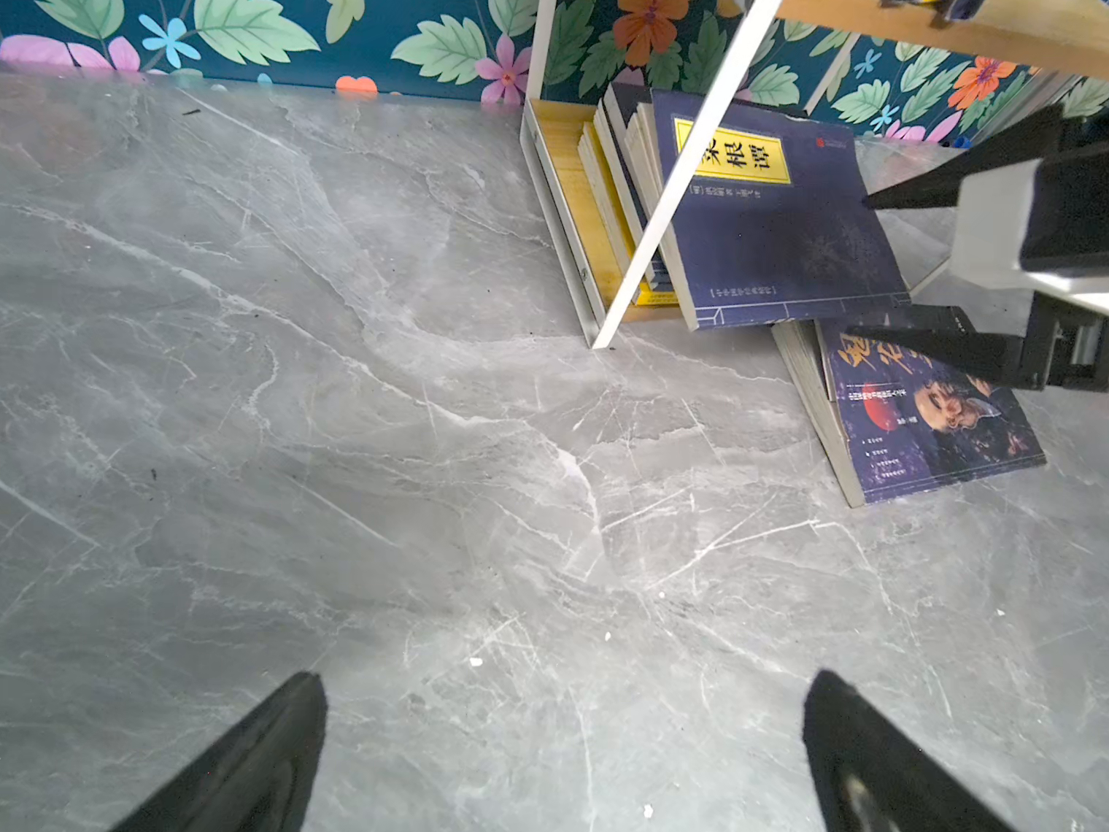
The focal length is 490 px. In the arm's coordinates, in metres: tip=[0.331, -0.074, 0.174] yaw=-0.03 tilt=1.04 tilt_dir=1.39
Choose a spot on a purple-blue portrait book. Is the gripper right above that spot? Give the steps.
Purple-blue portrait book: pixel (934, 418)
Where the gripper would land: (476, 731)
Error right in the image ~ 0.340 m
Error up in the image ~ 0.197 m
Image right, in the arm's axes = (cos(yaw), sin(yaw)) = (cos(-0.03), sin(-0.03)) = (1.000, -0.030)
Image up, in the arm's axes = (-sin(yaw), cos(yaw)) = (0.030, 1.000)
Move = error right * image right + error up * image up = 0.340 * (1.000, -0.030) + 0.197 * (0.030, 1.000) = (0.346, 0.187) m
Target = tip + move = (0.331, -0.074) + (0.346, 0.187) = (0.677, 0.113) m
Distance to move = sqrt(0.346**2 + 0.187**2) = 0.393 m
Lined up (within 0.02 m)? 0.393 >= 0.02, so no
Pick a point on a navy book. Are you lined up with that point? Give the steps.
Navy book: pixel (775, 228)
Where the gripper would land: (476, 731)
Error right in the image ~ 0.158 m
Error up in the image ~ 0.257 m
Image right, in the arm's axes = (cos(yaw), sin(yaw)) = (cos(-0.03), sin(-0.03)) = (1.000, -0.030)
Image up, in the arm's axes = (-sin(yaw), cos(yaw)) = (0.030, 1.000)
Move = error right * image right + error up * image up = 0.158 * (1.000, -0.030) + 0.257 * (0.030, 1.000) = (0.166, 0.252) m
Target = tip + move = (0.331, -0.074) + (0.166, 0.252) = (0.497, 0.178) m
Distance to move = sqrt(0.166**2 + 0.252**2) = 0.302 m
Lined up (within 0.02 m)? 0.302 >= 0.02, so no
